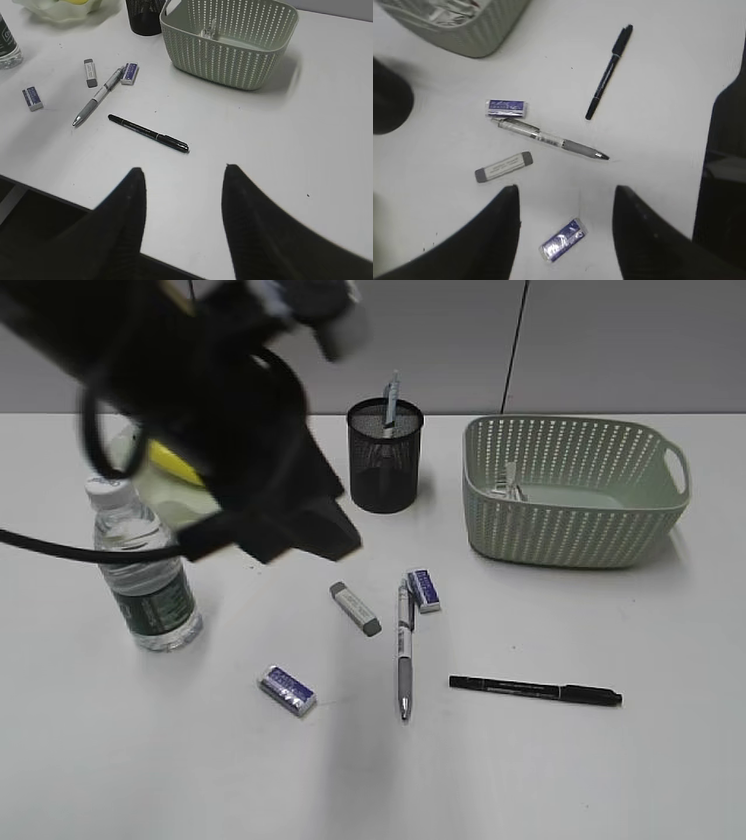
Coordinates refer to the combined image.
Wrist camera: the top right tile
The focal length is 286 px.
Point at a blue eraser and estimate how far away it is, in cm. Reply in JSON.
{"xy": [564, 240], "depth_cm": 30.4}
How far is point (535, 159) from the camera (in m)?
0.342
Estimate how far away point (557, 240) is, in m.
0.306
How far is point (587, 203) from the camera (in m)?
0.323
